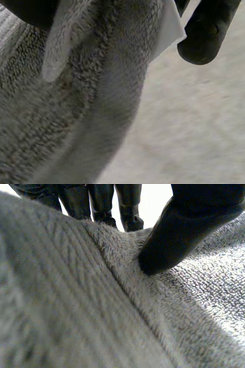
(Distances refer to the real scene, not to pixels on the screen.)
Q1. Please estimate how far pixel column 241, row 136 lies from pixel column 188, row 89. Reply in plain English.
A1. Best guess: 6 inches.

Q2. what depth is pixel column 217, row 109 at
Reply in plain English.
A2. The depth is 24 inches.

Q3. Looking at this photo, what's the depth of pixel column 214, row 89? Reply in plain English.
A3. It's roughly 24 inches from the lens.

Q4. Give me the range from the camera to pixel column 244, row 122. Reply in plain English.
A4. 24 inches from the camera.

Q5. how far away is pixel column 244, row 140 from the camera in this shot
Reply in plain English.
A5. Approximately 24 inches.

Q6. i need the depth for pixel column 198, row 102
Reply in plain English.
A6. Maybe 24 inches.

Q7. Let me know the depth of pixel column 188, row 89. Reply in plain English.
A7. Around 25 inches.

